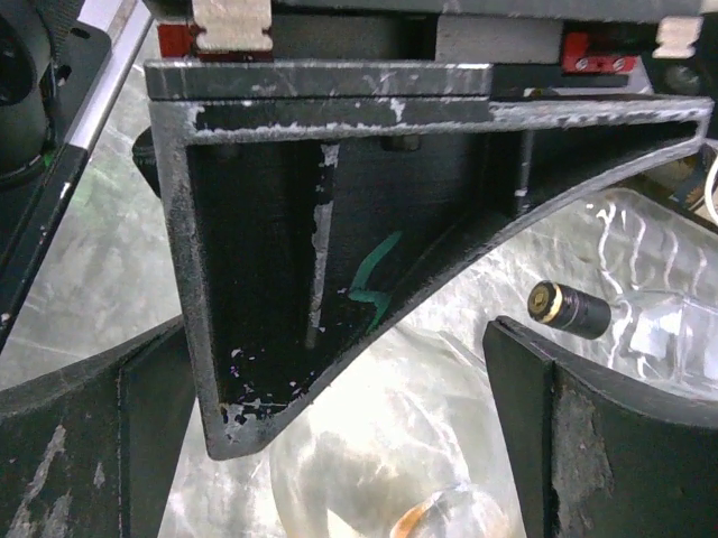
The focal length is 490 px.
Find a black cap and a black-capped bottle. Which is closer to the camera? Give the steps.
Black cap: at (570, 311), depth ≈ 30.7 cm
Black-capped bottle: at (670, 346), depth ≈ 34.7 cm
Comparison: 30.7 < 34.7
Closer to the camera: black cap
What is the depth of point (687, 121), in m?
0.092
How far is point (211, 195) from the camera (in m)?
0.079
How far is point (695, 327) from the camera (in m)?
0.323
